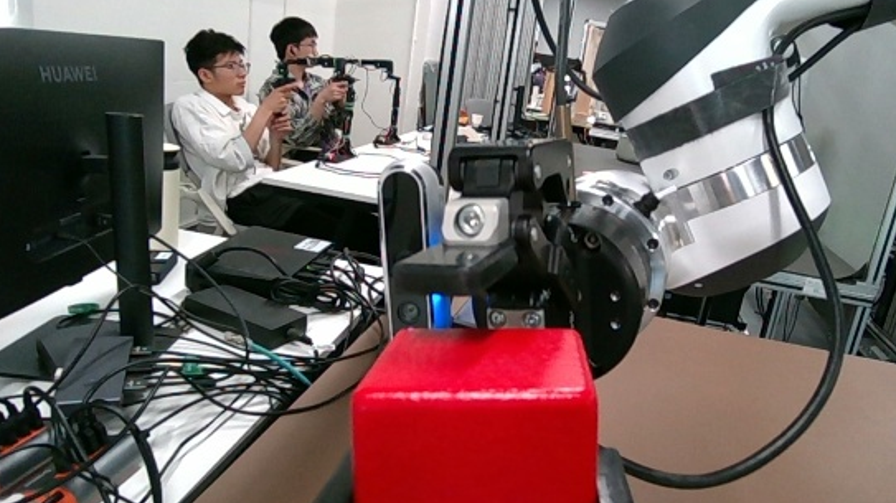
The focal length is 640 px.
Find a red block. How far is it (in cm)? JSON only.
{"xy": [474, 423], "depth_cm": 12.4}
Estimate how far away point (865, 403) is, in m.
1.11
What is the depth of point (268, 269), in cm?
110.3
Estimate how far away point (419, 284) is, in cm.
16.5
